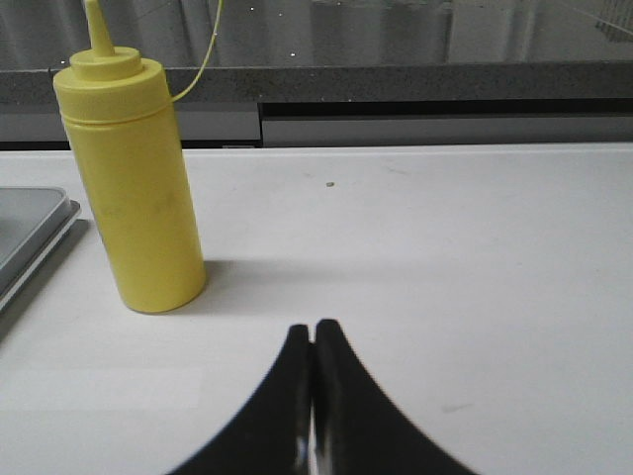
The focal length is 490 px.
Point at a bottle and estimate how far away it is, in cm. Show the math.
Position in the image: (113, 91)
Endpoints: (79, 168), (179, 141)
Span in the image = √((179 − 79)² + (168 − 141)²) = 104 px
True span ≈ 6.0 cm
Depth = focal length × true span / span in the image = 490 × 6.0 / 104 = 28.3 cm
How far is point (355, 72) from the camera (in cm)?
51.9
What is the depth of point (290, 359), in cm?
9.4
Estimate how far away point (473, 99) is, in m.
0.53
